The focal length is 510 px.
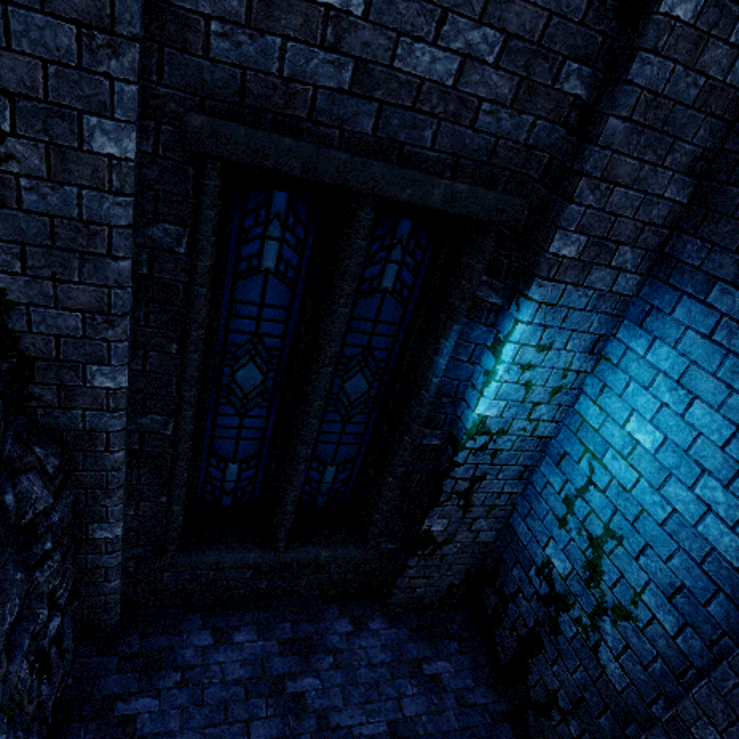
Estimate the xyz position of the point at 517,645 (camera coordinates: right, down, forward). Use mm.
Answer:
(1568, 2934, 5262)

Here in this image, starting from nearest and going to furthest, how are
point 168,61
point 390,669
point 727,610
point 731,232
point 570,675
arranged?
point 168,61 → point 727,610 → point 731,232 → point 570,675 → point 390,669

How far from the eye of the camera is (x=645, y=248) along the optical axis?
13.4ft

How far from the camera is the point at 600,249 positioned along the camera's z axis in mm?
3973

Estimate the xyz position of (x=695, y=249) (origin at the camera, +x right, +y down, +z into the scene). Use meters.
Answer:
(2.48, -0.90, 3.99)

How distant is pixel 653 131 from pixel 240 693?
5.69 metres

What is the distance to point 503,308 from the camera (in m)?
4.34

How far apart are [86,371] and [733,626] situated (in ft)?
15.2

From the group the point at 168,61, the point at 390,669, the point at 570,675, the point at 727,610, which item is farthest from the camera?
the point at 390,669

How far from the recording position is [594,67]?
3.55 m

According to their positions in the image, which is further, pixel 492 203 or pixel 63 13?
pixel 492 203

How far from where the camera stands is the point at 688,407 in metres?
3.87

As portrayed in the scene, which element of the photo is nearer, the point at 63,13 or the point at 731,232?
the point at 63,13

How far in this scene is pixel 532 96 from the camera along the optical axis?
3.53m

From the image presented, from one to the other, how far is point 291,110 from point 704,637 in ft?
14.7

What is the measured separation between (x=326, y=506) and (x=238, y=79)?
4.08 m

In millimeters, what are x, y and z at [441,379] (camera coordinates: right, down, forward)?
(639, 99, 4583)

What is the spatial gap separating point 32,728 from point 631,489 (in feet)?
16.0

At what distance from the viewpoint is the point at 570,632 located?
182 inches

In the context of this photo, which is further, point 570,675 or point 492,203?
point 570,675

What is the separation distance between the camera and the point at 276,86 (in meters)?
3.09

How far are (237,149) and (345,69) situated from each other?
80cm

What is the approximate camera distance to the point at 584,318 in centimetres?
429
